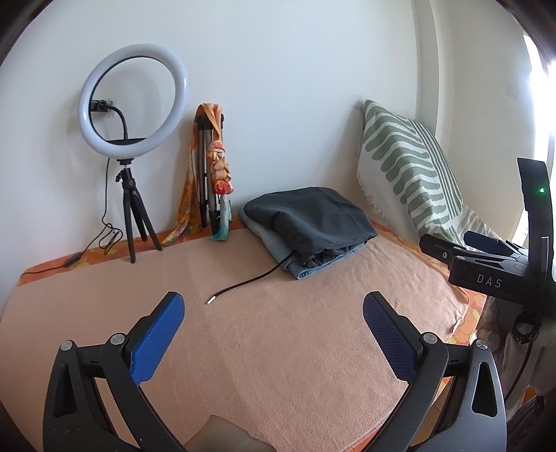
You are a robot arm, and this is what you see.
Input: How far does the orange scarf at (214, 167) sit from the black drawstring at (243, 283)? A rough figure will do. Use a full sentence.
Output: A string stretched from the black drawstring at (243, 283) to the orange scarf at (214, 167) would measure 26 centimetres.
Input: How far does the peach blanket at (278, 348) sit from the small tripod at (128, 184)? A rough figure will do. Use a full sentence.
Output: A string stretched from the small tripod at (128, 184) to the peach blanket at (278, 348) would measure 43 centimetres.
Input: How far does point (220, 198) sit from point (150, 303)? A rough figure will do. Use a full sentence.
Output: A string stretched from point (150, 303) to point (220, 198) would measure 29 centimetres.
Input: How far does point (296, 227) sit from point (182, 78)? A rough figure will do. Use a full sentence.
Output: A string stretched from point (182, 78) to point (296, 227) would measure 39 centimetres.
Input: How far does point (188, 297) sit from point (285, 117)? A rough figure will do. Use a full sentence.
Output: A string stretched from point (285, 117) to point (188, 297) would measure 54 centimetres.
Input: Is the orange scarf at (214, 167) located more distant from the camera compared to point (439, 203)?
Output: No.
